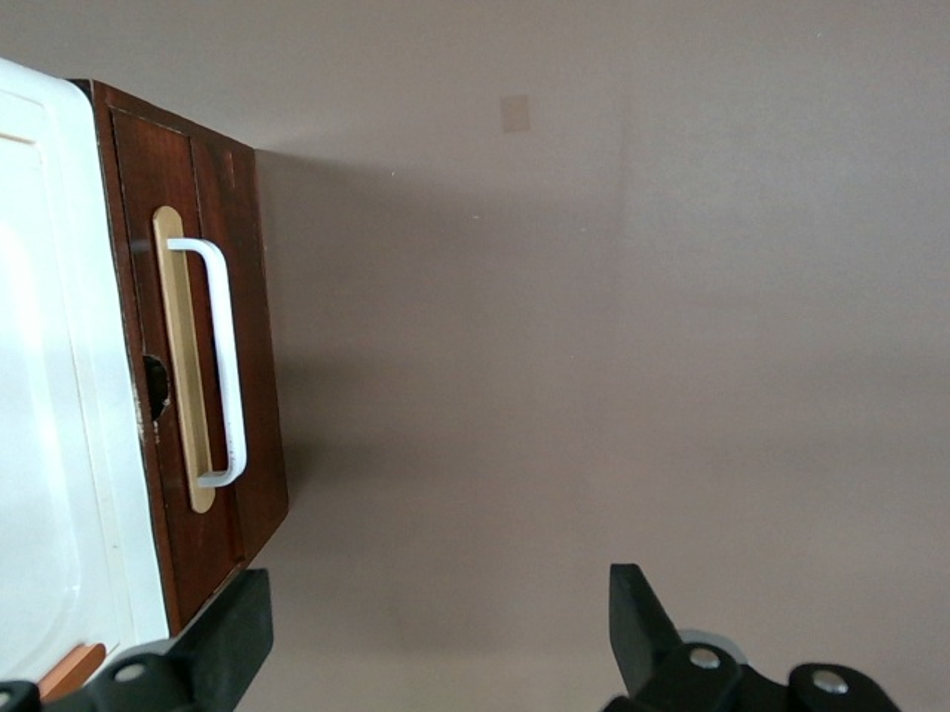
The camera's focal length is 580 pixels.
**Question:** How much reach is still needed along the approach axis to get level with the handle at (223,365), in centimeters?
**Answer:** 22.8

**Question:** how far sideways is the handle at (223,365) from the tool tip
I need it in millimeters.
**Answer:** left 158

